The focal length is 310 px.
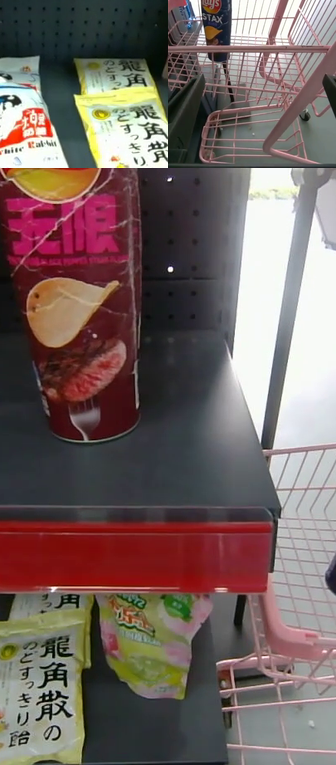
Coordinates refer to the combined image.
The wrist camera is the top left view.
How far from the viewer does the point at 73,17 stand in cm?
47.0

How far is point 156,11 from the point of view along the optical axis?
0.479 m

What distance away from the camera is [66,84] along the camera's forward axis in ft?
1.553

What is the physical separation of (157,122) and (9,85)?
19.1 cm

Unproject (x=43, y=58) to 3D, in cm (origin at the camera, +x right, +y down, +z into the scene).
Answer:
(-6.6, -4.0, 50.8)

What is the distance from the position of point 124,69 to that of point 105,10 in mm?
89

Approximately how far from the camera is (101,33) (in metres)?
0.492

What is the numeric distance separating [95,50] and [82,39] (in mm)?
30

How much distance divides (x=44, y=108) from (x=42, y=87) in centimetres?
9.6

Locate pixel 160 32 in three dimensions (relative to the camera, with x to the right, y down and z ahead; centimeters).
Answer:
(11.1, -7.5, 50.2)

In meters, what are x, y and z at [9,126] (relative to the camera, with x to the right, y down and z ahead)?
(-0.085, 0.048, 0.346)

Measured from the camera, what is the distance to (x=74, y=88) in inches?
18.41

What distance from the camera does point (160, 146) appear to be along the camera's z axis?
37.7cm

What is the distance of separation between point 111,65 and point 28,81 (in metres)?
0.130

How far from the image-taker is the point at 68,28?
48.1 cm

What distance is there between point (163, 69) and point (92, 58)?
116mm

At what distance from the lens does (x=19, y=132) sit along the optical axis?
34.1 cm

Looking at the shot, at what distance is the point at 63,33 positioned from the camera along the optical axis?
1.590 feet
